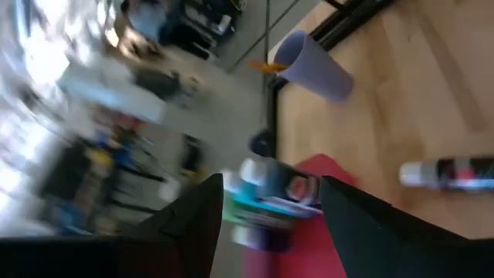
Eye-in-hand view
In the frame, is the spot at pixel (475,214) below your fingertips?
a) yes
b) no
a)
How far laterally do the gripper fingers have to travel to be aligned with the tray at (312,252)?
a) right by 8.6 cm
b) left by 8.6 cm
a)
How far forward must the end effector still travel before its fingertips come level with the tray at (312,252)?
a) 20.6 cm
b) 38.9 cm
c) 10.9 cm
a)
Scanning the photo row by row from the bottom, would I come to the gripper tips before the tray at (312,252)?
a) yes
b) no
b)
